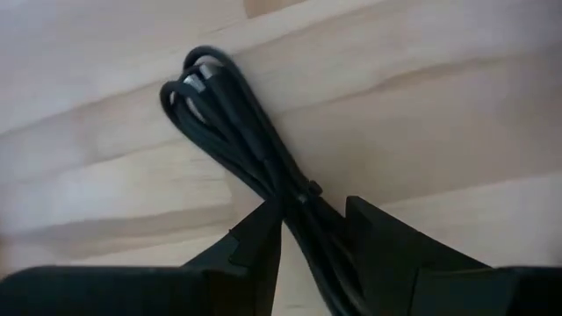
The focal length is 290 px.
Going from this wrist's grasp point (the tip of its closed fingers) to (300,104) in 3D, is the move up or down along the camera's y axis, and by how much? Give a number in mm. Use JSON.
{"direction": "up", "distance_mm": 47}

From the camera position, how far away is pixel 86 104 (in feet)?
0.522

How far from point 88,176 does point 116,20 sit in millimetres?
89

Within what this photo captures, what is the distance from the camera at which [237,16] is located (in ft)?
0.475

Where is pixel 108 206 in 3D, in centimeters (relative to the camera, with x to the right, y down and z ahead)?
(-9.9, 2.6, 15.9)

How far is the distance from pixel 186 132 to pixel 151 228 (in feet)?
0.201

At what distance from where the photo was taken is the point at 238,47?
0.145 m

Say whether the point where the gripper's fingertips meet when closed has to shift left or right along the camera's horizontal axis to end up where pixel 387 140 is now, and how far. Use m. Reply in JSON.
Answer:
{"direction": "right", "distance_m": 0.040}

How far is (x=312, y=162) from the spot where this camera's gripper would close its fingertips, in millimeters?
37

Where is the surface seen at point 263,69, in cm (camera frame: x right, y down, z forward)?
(-1.0, -4.6, 14.4)

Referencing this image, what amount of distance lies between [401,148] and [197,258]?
0.109 m

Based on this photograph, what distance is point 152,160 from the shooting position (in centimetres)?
15.5

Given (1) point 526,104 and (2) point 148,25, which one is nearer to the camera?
(1) point 526,104

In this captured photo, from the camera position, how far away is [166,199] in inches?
6.08

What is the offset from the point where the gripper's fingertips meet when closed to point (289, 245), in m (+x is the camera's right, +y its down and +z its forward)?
(-0.007, 0.022, 0.030)

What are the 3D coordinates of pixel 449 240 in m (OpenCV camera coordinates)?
(0.079, 0.038, 0.134)

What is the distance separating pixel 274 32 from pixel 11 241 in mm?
196

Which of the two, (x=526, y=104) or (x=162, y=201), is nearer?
(x=526, y=104)

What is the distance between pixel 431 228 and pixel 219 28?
14.5cm

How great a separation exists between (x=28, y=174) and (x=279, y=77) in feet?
0.519

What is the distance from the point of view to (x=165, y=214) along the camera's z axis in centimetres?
15.5

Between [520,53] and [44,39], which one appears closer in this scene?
[520,53]

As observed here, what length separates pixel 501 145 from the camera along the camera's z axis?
128 millimetres

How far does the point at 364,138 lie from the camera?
0.138 meters

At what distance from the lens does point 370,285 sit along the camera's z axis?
0.252 ft
